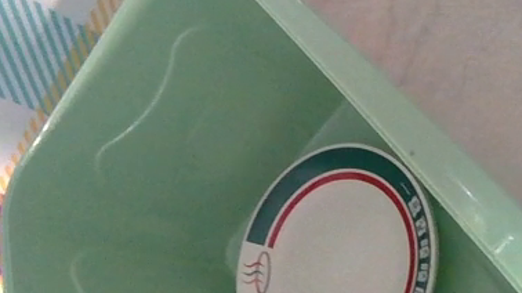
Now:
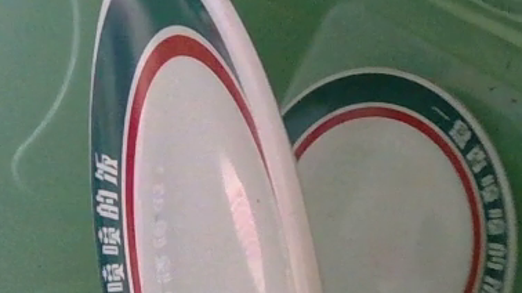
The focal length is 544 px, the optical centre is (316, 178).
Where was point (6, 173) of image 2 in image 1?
[92, 159]
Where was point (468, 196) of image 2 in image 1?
[410, 251]
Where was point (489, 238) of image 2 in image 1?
[416, 283]
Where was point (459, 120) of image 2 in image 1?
[415, 196]
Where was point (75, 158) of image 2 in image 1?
[141, 159]
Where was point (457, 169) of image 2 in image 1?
[407, 230]
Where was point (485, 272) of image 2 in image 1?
out of view
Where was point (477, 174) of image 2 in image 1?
[419, 237]
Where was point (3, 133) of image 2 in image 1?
[99, 131]
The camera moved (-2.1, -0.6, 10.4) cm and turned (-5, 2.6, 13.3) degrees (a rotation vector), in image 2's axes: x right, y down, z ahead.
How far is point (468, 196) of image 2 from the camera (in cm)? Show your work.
Match in image 1: (410, 251)
Lens distortion: small
With the camera's turn undone = (410, 251) rotated by (5, -2.6, -13.3) degrees = (393, 183)
Disparity in x = 393 - 468 = -75 px
Pixels from centre = 393 - 316 = 77 px
Depth = (focal length × move right - pixels from centre × move ahead) / disparity = (544 × (-2.1) - 77 × 10.4) / (-75) = (-1142.4 - 800.8) / (-75) = -1943.2 / (-75) = 25.9 cm
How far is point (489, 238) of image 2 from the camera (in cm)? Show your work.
Match in image 1: (416, 283)
Lens distortion: small
With the camera's turn undone = (416, 283) rotated by (5, -2.6, -13.3) degrees = (405, 212)
Disparity in x = 405 - 489 = -84 px
Pixels from centre = 405 - 316 = 89 px
Depth = (focal length × move right - pixels from centre × move ahead) / disparity = (544 × (-2.1) - 89 × 10.4) / (-84) = (-1142.4 - 925.6) / (-84) = -2068 / (-84) = 24.6 cm
